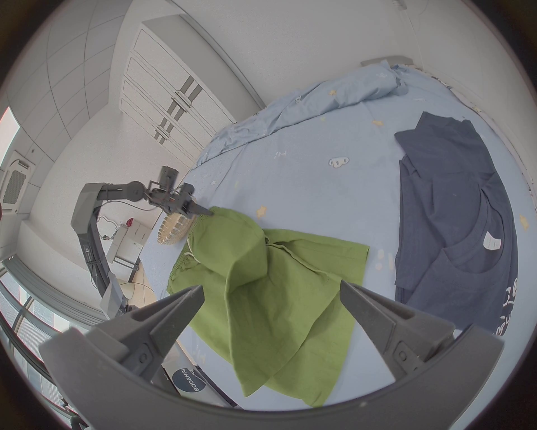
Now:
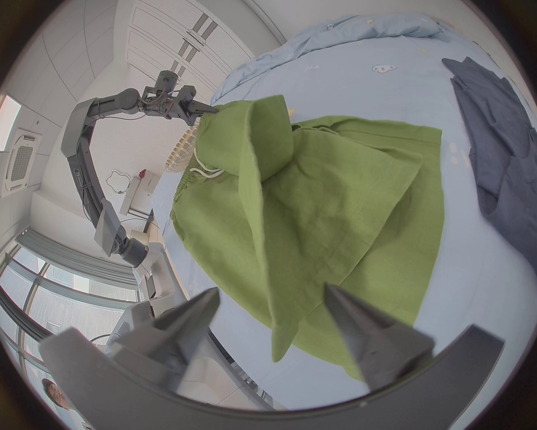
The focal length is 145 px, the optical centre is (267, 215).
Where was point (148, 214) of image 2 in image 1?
[133, 263]
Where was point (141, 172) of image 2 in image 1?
[128, 220]
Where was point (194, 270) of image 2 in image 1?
[196, 340]
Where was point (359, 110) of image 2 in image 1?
[312, 219]
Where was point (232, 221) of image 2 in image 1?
[223, 309]
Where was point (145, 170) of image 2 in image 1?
[132, 219]
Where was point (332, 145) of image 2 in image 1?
[286, 267]
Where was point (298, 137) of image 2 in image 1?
[266, 251]
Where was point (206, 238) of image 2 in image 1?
[204, 319]
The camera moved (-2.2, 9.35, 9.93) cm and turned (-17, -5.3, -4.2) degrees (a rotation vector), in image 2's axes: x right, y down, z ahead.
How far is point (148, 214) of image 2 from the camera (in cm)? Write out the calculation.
In image 1: (133, 263)
Lens distortion: too large to triangulate
Estimated depth ≈ 282.9 cm
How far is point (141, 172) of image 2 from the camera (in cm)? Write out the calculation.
In image 1: (128, 220)
Lens distortion: too large to triangulate
Estimated depth ≈ 224.5 cm
